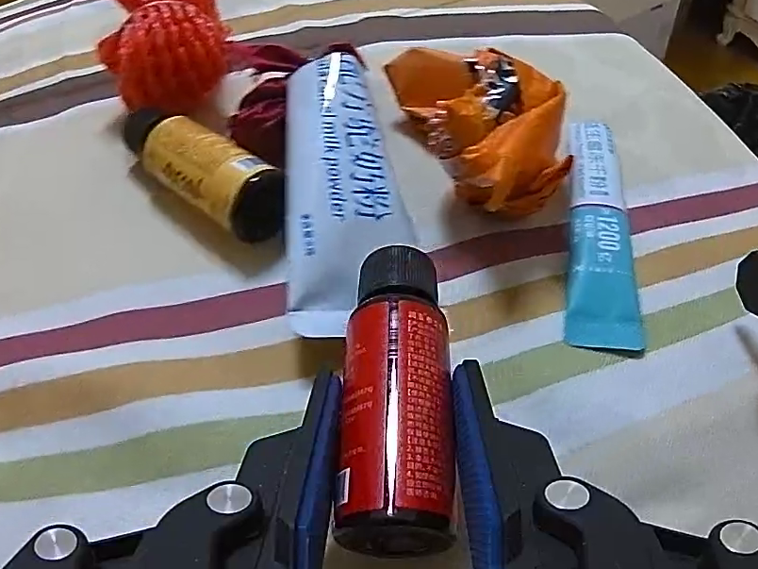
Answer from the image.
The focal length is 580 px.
Operator: Suppose the teal tube at (x=602, y=262) gets towed away from the small red bottle at (x=395, y=413). Which side of the teal tube at (x=602, y=262) is at the back, left or right?
Robot: left
Operator: To shift a zoomed-in viewing window from the crumpled orange wrapper at (x=487, y=140) over to the teal tube at (x=602, y=262), would the window move left or right?
Robot: right
Operator: Always grabbing the rightmost remaining item in view, which of the yellow bottle at (x=205, y=177) or the small red bottle at (x=395, y=413) gets picked second?
Robot: the yellow bottle
Operator: Of two statements, 'the yellow bottle at (x=205, y=177) is left of the centre' and 'the yellow bottle at (x=205, y=177) is right of the centre', which is true, the second or the first?
Robot: the first
